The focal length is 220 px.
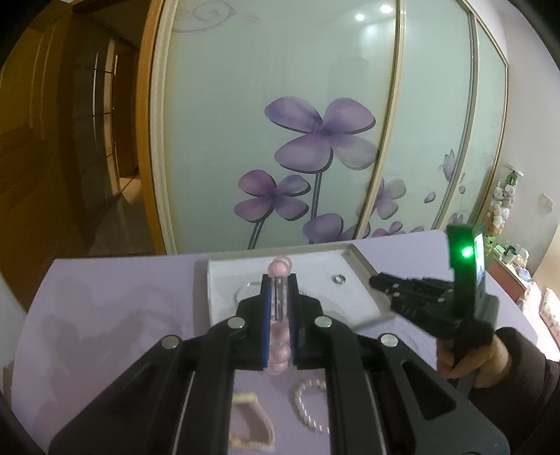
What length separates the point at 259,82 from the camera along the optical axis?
0.528m

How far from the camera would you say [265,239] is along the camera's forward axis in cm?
85.2

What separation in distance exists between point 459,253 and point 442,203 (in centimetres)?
145.2

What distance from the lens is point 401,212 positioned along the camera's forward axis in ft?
3.515

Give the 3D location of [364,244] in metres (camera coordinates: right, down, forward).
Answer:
(0.210, 0.038, 0.498)

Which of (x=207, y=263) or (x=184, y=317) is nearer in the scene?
(x=184, y=317)

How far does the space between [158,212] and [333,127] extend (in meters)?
0.662

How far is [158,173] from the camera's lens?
57.1 centimetres

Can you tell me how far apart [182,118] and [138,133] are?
5.56 inches

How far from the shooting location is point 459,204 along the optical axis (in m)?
1.212

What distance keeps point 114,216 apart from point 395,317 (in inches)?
97.88

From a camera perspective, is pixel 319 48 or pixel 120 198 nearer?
pixel 319 48

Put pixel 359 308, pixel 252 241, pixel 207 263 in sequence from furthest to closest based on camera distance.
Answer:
pixel 252 241 → pixel 207 263 → pixel 359 308

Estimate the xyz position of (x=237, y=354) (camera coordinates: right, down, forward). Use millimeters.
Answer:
(-14, 43, 64)

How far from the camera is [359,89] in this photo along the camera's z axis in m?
0.605

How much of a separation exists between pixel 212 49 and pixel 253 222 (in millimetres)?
613

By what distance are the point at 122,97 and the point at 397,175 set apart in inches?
127.15

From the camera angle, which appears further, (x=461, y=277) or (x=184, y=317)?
(x=184, y=317)

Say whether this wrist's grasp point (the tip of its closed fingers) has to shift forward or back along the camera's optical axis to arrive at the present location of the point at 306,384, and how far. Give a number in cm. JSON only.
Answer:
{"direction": "forward", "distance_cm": 8.4}

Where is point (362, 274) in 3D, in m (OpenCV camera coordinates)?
(0.164, 0.091, 0.398)

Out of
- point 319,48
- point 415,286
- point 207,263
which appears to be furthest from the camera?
point 319,48

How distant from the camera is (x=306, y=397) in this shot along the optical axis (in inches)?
7.86

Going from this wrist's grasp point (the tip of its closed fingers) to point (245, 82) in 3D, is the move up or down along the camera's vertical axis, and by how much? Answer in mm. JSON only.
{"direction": "up", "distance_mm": 460}

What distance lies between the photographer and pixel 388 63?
559 millimetres

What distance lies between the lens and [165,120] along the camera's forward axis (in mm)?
508

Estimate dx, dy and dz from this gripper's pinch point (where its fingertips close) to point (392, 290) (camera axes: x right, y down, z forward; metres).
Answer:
(0.134, 0.039, 0.091)

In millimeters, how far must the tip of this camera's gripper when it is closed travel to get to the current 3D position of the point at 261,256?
270
